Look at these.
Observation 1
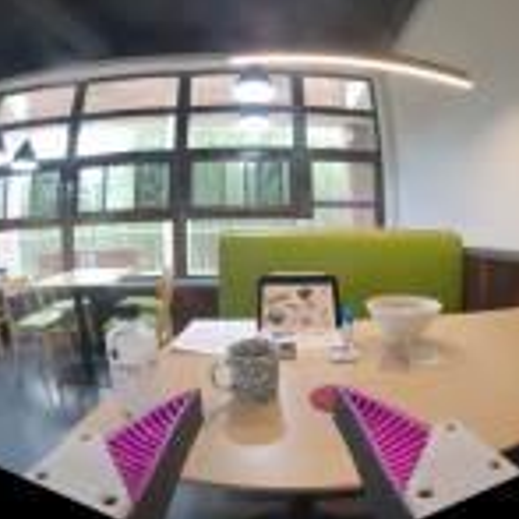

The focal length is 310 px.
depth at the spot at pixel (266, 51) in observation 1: 44.8 inches.
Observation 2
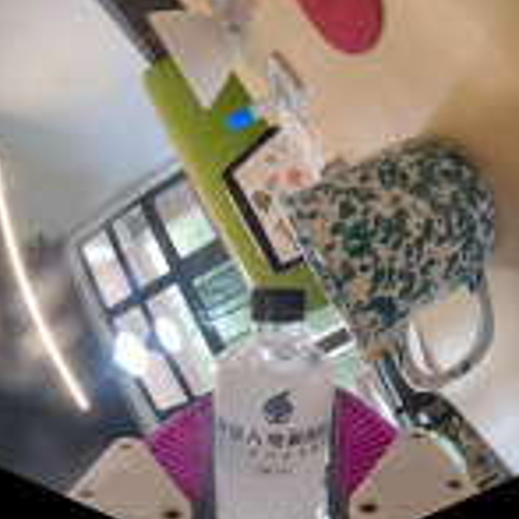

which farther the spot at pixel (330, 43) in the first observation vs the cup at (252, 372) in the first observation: The spot at pixel (330, 43) in the first observation.
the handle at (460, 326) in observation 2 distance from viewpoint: 7.8 inches.
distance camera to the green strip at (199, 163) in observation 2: 45.6 inches.
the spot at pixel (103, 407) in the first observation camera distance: 16.0 inches.
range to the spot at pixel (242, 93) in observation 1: 82.0 inches.
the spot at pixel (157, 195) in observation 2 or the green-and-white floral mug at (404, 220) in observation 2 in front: The green-and-white floral mug at (404, 220) in observation 2.
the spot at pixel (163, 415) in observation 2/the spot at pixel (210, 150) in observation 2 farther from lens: The spot at pixel (163, 415) in observation 2.
